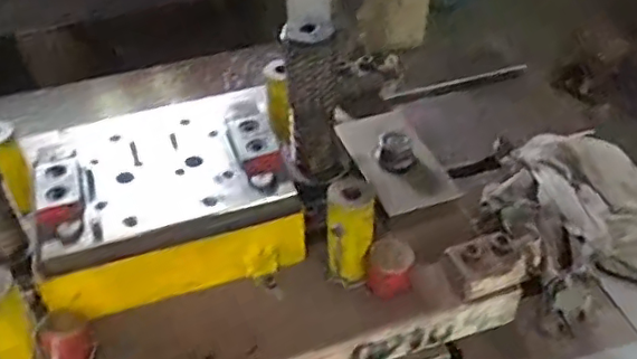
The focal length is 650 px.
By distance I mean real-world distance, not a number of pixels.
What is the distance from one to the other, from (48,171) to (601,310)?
0.611 metres

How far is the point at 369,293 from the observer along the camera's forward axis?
596mm

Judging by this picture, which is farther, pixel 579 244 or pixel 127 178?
pixel 579 244

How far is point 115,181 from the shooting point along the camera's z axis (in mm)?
581

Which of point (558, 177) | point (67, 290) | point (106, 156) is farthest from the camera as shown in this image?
point (558, 177)

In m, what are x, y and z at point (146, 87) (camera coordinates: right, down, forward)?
(-0.397, -0.212, 1.475)

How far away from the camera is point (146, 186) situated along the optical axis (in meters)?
0.579

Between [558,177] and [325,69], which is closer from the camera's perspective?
[325,69]

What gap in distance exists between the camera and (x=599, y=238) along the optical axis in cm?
74.0

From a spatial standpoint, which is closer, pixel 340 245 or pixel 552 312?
pixel 340 245

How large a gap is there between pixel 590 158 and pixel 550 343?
0.257 meters

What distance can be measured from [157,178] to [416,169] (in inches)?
10.64

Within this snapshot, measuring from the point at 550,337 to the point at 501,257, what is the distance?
0.646 ft

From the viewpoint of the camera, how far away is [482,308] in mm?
593

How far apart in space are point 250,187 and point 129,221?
0.360ft

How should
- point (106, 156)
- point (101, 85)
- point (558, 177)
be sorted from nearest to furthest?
point (106, 156) < point (558, 177) < point (101, 85)

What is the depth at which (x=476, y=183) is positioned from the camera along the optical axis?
3.092ft

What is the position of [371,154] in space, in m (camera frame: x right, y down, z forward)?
(0.056, -0.026, 0.691)

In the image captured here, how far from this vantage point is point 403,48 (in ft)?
3.635

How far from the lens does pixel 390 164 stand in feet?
2.259

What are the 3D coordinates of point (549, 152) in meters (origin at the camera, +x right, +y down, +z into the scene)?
(0.291, -0.034, 0.835)

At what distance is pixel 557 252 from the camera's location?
78.8 cm

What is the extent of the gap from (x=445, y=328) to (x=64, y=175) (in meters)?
0.372
